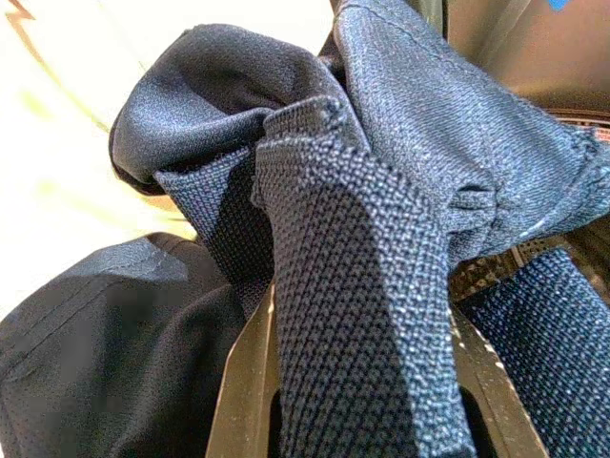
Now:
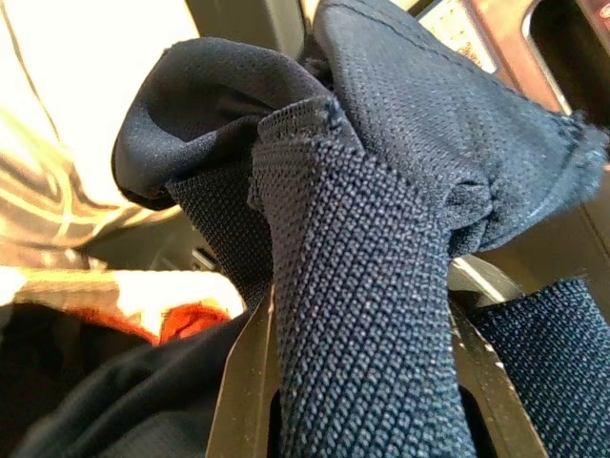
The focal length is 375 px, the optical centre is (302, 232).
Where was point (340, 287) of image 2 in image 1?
moved
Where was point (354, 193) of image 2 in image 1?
moved
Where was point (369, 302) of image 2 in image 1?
moved
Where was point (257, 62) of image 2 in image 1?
moved
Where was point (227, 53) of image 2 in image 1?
moved
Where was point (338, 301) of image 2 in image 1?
moved
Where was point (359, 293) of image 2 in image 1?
moved
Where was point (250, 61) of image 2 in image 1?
moved
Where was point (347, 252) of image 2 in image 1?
moved
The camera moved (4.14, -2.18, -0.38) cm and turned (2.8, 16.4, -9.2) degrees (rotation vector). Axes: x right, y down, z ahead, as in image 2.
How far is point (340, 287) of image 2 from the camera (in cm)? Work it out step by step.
Same point in image 1: it moved, so can't triangulate
Depth ~ 6.2 cm
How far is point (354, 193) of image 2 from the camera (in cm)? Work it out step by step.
Same point in image 1: it moved, so can't triangulate
Depth ~ 6.4 cm
